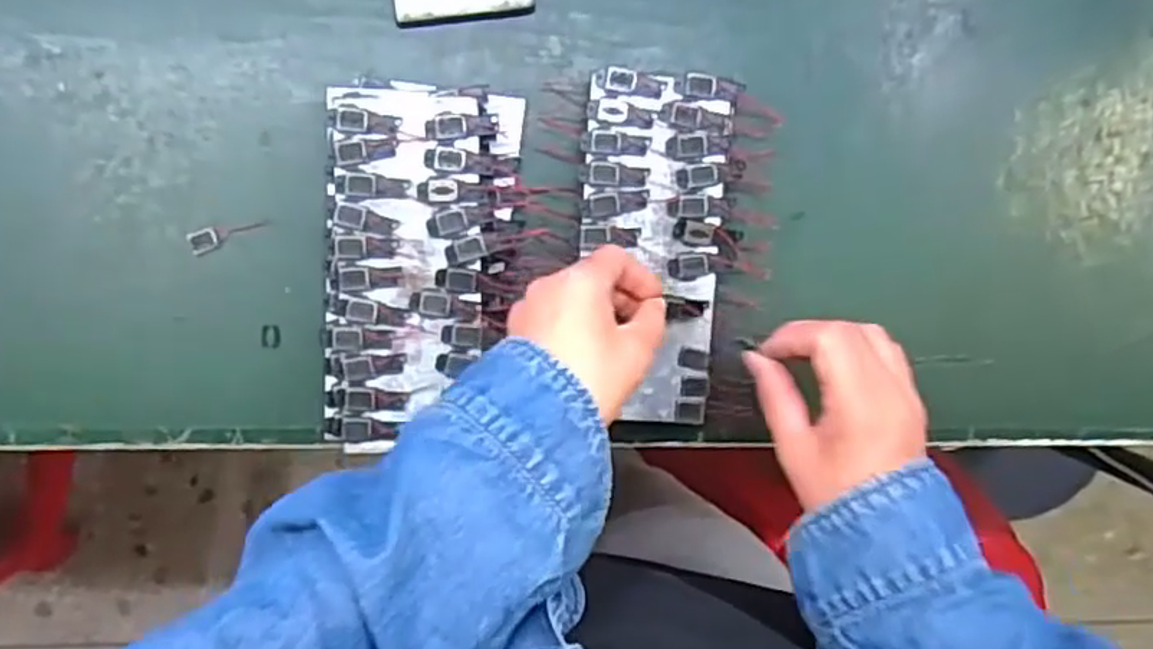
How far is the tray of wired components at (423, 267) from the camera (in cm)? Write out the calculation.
Edge pixels: (391, 83), (386, 448)
True size: about 21.3 cm
Size in pixels = sqrt((391 - 386)^2 + (448 - 83)^2) = 365 px
Focal length: about 880 px
Distance = focal length * true size / size in pixels = 880 * 21.3 / 365 = 51.4 cm
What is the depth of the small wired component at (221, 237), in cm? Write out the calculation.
Edge pixels: (189, 250), (268, 221)
True size: about 5.1 cm
Size in pixels = sqrt((268 - 189)^2 + (250 - 221)^2) = 84 px
Distance = focal length * true size / size in pixels = 880 * 5.1 / 84 = 53.4 cm
